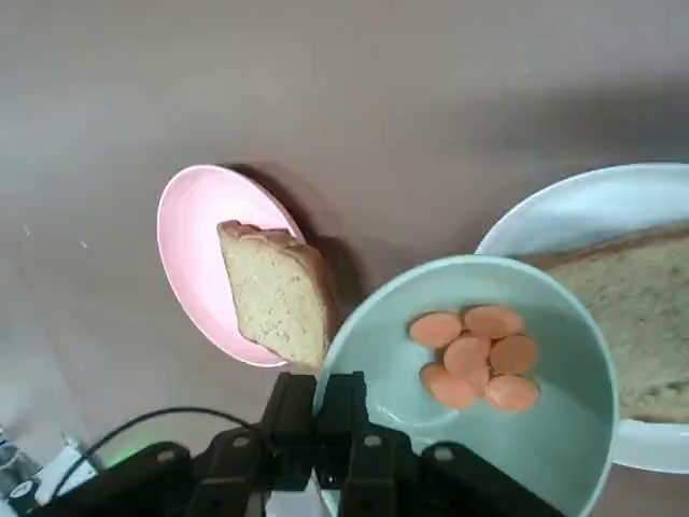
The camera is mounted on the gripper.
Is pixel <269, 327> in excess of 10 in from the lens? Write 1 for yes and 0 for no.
1
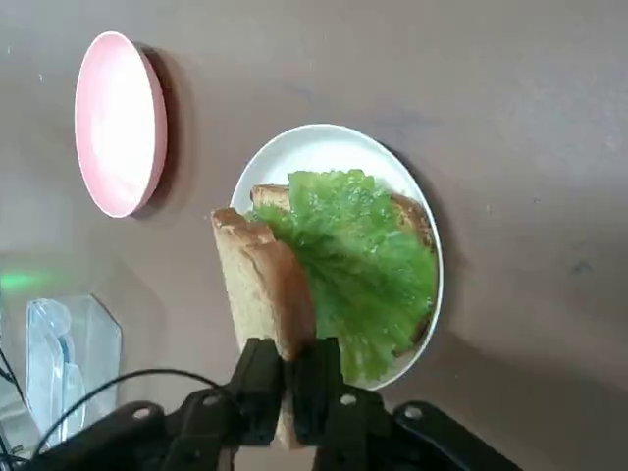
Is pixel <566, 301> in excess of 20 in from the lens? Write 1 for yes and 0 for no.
0
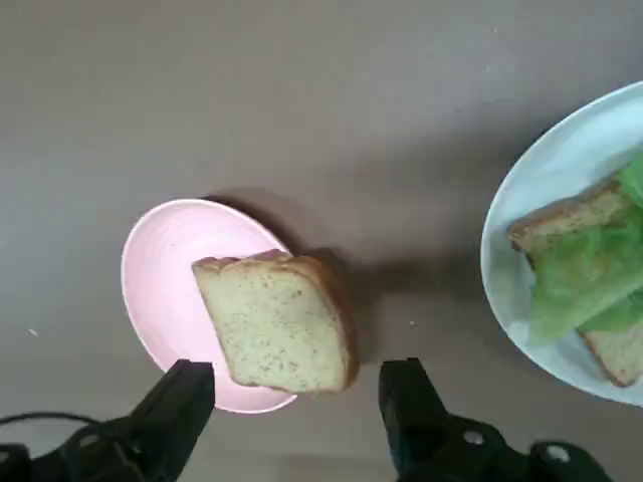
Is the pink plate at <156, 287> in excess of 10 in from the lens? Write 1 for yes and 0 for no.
1
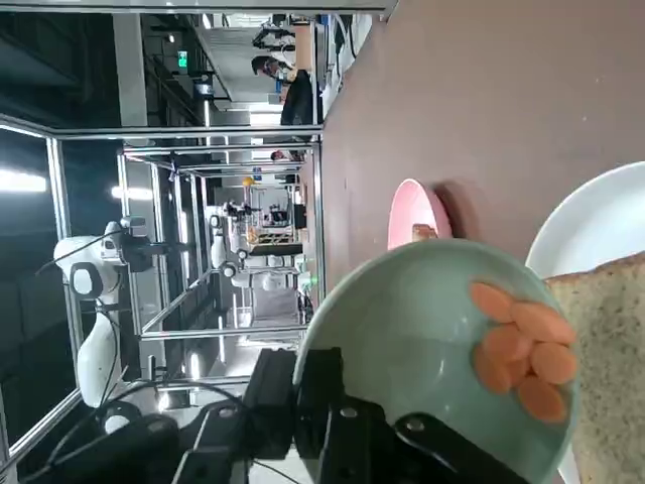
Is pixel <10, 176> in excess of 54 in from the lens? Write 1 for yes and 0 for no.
1
